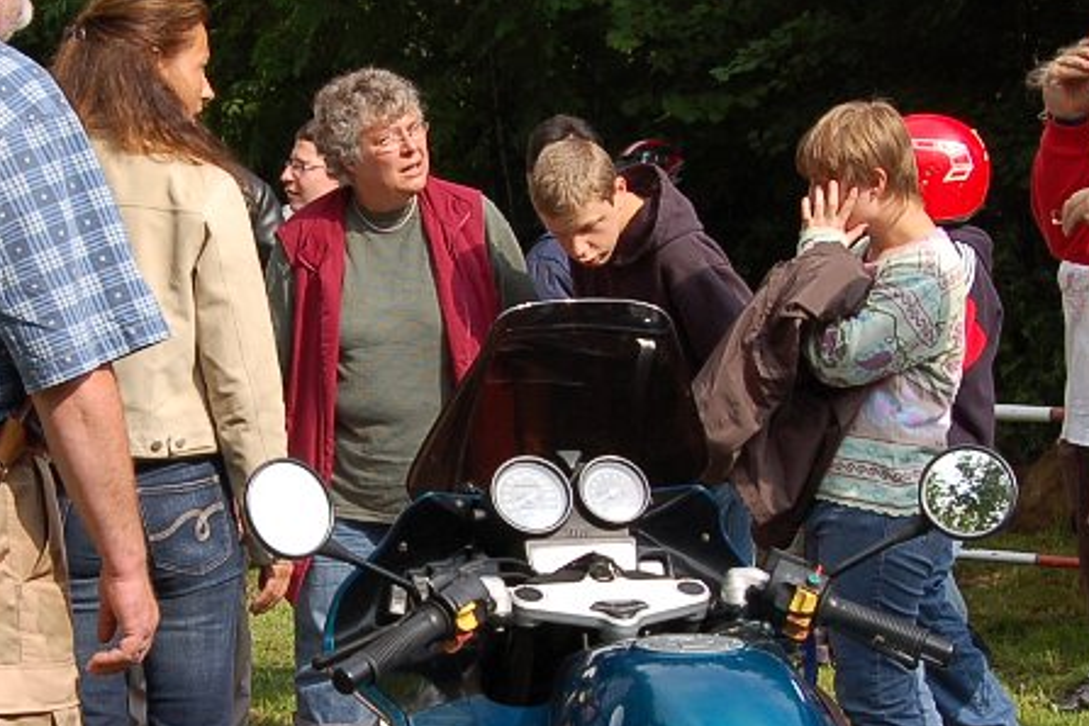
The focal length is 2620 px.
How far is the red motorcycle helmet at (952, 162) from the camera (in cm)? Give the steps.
Endpoints: (941, 113), (966, 222)
Physical size ≈ 33.4 cm
Apparent size = √((966 - 941)² + (222 - 113)²) = 112 px
Distance from the camera = focal length · physical size / apparent size = 2620 · 33.4 / 112 = 781.3 cm
